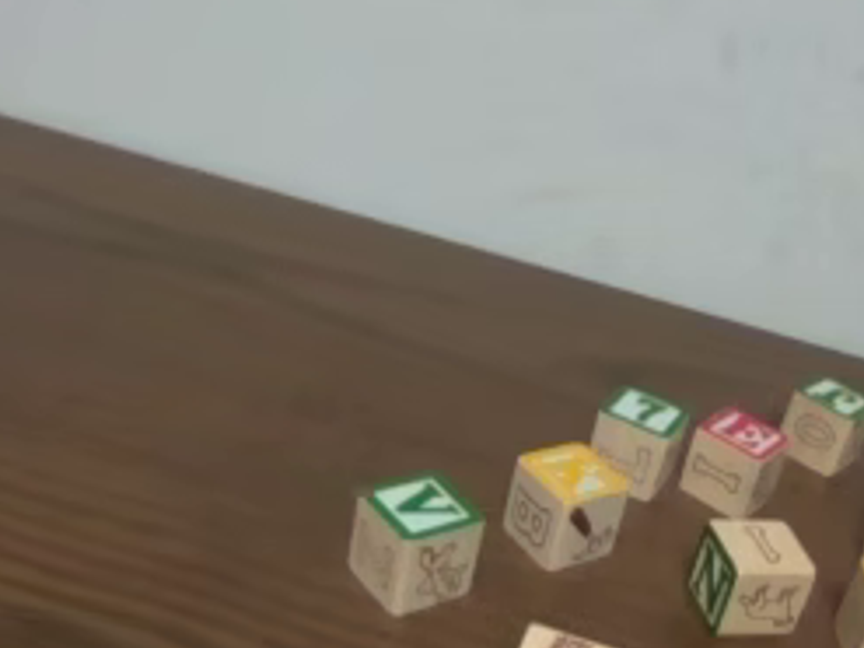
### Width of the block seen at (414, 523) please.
4.6 centimetres

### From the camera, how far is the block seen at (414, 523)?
35.2 centimetres

